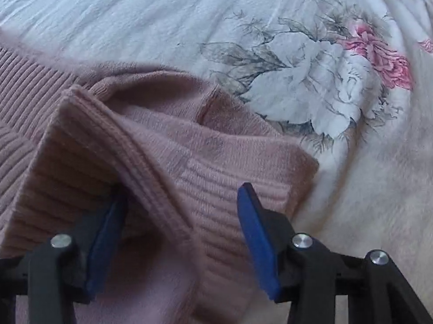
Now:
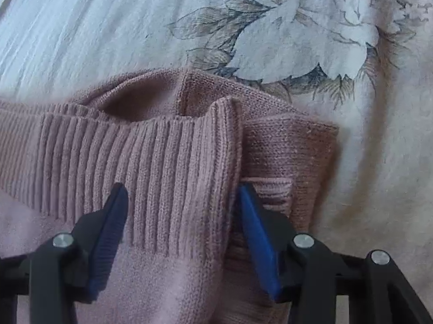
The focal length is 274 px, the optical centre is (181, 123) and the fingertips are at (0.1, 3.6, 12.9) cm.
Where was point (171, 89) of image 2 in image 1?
[199, 93]
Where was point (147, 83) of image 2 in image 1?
[180, 81]
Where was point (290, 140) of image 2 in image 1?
[291, 160]
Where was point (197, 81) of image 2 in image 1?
[222, 96]
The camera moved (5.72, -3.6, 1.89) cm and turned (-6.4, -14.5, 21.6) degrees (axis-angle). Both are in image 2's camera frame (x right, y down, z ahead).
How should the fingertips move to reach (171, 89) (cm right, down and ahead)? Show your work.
In image 1: (199, 93)
Lens distortion: small
With the camera's turn undone = (199, 93) rotated by (6.4, 14.5, -21.6) degrees = (251, 42)
Disparity in x = 251 − 171 = 80 px
Pixels from centre = 251 − 181 = 70 px
Depth = (focal length × move right − pixels from centre × move ahead) / disparity = (274 × 5.72 − 70 × 1.89) / 80 = (1567.28 − 132.3) / 80 = 1434.98 / 80 = 17.9 cm
Right of the camera = (x − centre x) × depth / focal length = (171 − 181) × 17.9 / 274 = -0.7 cm
Down from the camera = (y − centre y) × depth / focal length = (89 − 123) × 17.9 / 274 = -2.2 cm
Offset = (right, down, depth) − fingertips = (-0.7, -2.2, 17.9) − (0.1, 3.6, 12.9) = (-0.8, -5.8, 5.0) cm
Is that point where the fingertips would close? no
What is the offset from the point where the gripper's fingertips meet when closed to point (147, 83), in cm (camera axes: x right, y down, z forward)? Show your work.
In image 1: (180, 81)
Lens distortion: small
With the camera's turn undone = (180, 81) rotated by (6.4, 14.5, -21.6) degrees = (228, 38)
Disparity in x = 228 − 147 = 81 px
Pixels from centre = 228 − 181 = 47 px
Depth = (focal length × move right − pixels from centre × move ahead) / disparity = (274 × 5.72 − 47 × 1.89) / 81 = (1567.28 − 88.83) / 81 = 1478.45 / 81 = 18.3 cm
Right of the camera = (x − centre x) × depth / focal length = (147 − 181) × 18.3 / 274 = -2.3 cm
Down from the camera = (y − centre y) × depth / focal length = (83 − 123) × 18.3 / 274 = -2.7 cm
Offset = (right, down, depth) − fingertips = (-2.3, -2.7, 18.3) − (0.1, 3.6, 12.9) = (-2.4, -6.3, 5.4) cm
Is that point where the fingertips would close? no
